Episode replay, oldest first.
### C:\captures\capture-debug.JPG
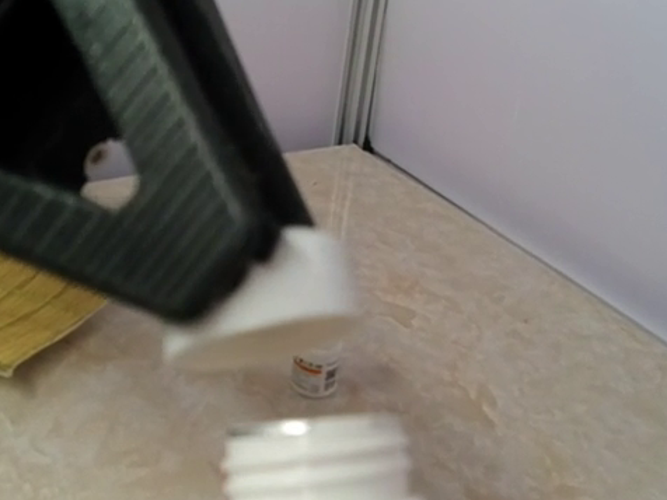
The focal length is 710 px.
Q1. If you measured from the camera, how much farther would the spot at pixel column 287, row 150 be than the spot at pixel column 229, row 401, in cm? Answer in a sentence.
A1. Behind the spot at pixel column 229, row 401, at a greater camera distance, sits the spot at pixel column 287, row 150, by 46.7 cm.

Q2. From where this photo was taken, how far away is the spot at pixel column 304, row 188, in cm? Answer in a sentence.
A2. The distance between the lens and the spot at pixel column 304, row 188 is 78.3 cm.

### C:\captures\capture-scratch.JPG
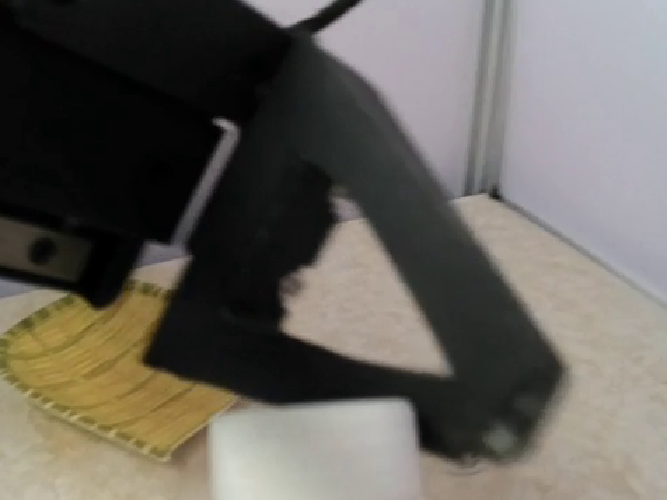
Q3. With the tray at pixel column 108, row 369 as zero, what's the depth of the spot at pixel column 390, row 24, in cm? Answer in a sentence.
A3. Along the optical axis, the spot at pixel column 390, row 24 lies beyond the tray at pixel column 108, row 369 by 24.4 cm.

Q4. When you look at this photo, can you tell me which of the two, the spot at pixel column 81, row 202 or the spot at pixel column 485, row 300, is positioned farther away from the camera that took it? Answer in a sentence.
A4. Out of the spot at pixel column 81, row 202 and the spot at pixel column 485, row 300, the one further from the camera is the spot at pixel column 81, row 202.

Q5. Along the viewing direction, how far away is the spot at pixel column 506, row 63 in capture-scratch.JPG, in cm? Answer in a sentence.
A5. The distance from the camera to the spot at pixel column 506, row 63 in capture-scratch.JPG comes out to 87.9 cm.

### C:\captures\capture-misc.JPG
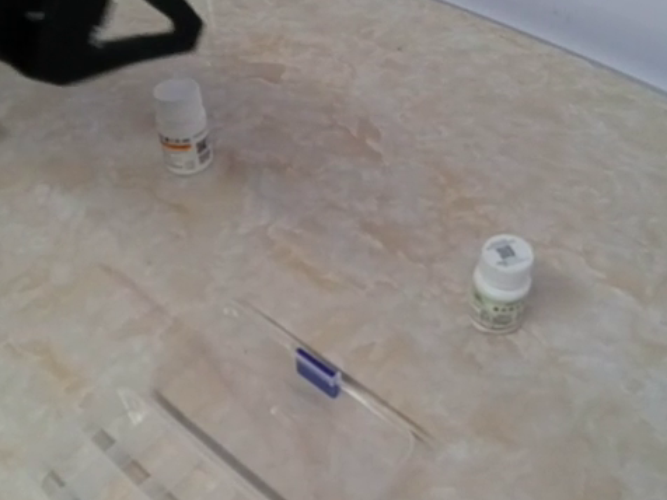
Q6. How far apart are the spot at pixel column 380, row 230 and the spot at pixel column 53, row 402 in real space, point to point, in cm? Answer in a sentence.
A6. The spot at pixel column 380, row 230 and the spot at pixel column 53, row 402 are 21.1 cm apart.

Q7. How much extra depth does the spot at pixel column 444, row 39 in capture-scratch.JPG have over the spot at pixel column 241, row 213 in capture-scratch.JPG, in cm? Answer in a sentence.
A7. Taking the spot at pixel column 241, row 213 in capture-scratch.JPG as the reference, the spot at pixel column 444, row 39 in capture-scratch.JPG is farther away by 73.0 cm.

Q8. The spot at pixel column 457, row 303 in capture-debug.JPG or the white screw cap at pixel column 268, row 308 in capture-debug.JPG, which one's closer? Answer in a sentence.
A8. Out of the white screw cap at pixel column 268, row 308 in capture-debug.JPG and the spot at pixel column 457, row 303 in capture-debug.JPG, closest to the camera is the white screw cap at pixel column 268, row 308 in capture-debug.JPG.

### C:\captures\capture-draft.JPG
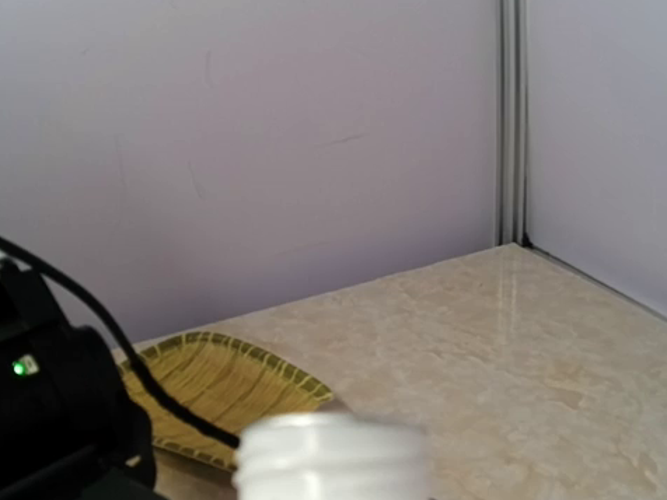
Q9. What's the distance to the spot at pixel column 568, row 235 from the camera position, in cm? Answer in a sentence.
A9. Relative to the camera, the spot at pixel column 568, row 235 sits at a depth of 95.5 cm.

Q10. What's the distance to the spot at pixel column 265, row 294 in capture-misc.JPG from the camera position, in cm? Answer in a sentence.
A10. The spot at pixel column 265, row 294 in capture-misc.JPG lies at roughly 39.5 cm from the camera.

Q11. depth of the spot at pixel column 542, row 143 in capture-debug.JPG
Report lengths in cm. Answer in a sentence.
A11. The distance from the camera to the spot at pixel column 542, row 143 in capture-debug.JPG comes out to 71.9 cm.

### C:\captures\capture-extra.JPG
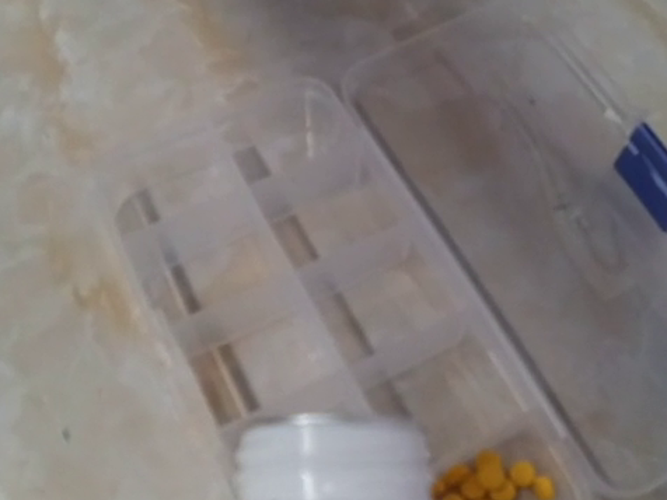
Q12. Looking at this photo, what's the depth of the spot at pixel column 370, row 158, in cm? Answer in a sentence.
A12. The distance between the lens and the spot at pixel column 370, row 158 is 19.3 cm.

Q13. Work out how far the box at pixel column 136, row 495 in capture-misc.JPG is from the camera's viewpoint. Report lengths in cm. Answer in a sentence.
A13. The distance from the camera to the box at pixel column 136, row 495 in capture-misc.JPG comes out to 30.9 cm.

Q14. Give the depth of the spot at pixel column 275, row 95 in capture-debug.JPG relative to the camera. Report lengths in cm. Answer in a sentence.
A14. The distance from the camera to the spot at pixel column 275, row 95 in capture-debug.JPG comes out to 88.4 cm.

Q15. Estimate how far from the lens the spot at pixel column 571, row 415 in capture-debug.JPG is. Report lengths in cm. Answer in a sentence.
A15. The camera sees the spot at pixel column 571, row 415 in capture-debug.JPG at a depth of 50.1 cm.

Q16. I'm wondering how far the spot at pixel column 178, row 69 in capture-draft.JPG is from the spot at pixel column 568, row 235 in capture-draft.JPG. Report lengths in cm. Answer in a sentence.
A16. The distance of the spot at pixel column 568, row 235 in capture-draft.JPG from the spot at pixel column 178, row 69 in capture-draft.JPG is about 55.5 cm.

